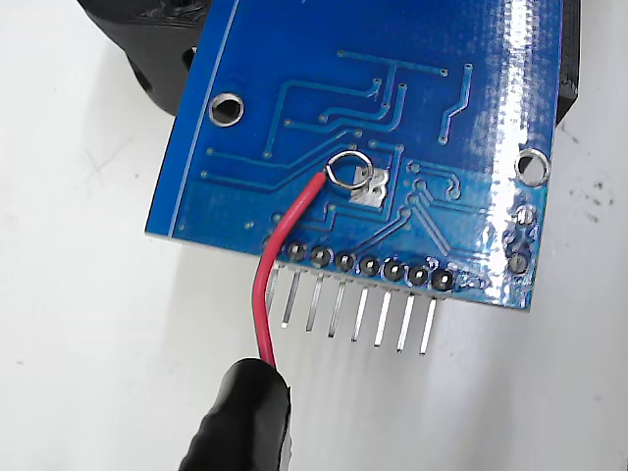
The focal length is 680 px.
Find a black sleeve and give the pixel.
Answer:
(240,423)

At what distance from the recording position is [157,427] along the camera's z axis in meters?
0.224

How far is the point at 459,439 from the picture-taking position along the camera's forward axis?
0.707ft

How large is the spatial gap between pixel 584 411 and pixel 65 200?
0.682ft

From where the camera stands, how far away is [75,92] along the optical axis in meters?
0.253

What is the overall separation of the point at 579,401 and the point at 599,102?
11.2cm

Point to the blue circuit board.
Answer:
(392, 108)

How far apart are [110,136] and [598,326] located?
195mm

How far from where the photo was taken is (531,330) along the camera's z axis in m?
0.221

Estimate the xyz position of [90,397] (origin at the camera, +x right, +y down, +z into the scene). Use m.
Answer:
(-0.089, 0.059, 0.227)

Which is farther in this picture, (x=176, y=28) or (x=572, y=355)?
(x=572, y=355)

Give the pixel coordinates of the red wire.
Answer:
(264,266)

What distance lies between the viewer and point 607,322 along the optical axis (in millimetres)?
219

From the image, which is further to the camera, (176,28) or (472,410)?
(472,410)

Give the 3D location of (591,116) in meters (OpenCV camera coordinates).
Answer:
(0.098, -0.046, 0.235)

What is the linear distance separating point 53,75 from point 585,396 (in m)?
0.245

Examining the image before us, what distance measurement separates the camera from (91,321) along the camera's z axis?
0.765 feet

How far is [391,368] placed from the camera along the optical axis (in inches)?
8.75

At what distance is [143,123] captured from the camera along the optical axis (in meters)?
0.247
